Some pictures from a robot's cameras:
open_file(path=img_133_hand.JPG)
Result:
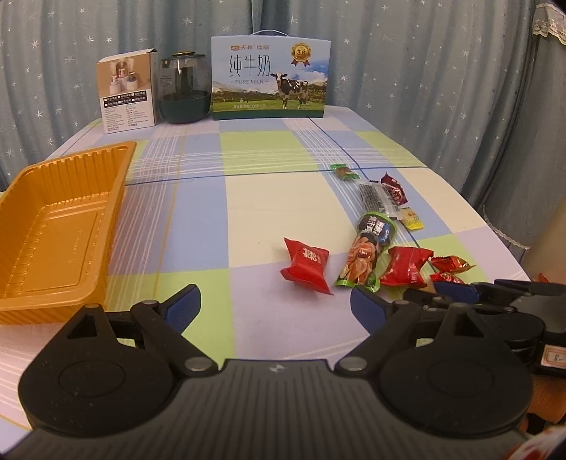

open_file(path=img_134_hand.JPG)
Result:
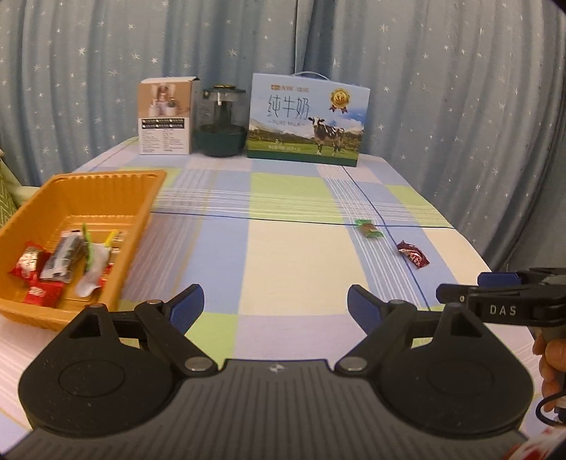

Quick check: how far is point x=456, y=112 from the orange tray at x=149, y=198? Around 103.0 cm.
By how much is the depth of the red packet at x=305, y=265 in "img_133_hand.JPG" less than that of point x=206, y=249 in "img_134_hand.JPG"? 10.2 cm.
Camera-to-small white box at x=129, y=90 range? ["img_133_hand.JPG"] Around 46.8 cm.
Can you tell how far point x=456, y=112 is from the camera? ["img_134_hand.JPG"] Around 75.8 cm.
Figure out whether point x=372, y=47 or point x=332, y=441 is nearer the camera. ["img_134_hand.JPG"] Point x=332, y=441.
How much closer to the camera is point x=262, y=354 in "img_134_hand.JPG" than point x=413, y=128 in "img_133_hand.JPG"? 75.3 cm.
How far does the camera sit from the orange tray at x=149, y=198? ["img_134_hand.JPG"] Around 28.5 cm.
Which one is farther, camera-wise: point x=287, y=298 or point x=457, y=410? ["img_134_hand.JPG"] Point x=287, y=298.
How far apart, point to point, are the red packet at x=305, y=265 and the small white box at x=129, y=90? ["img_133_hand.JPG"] Around 54.5 cm.
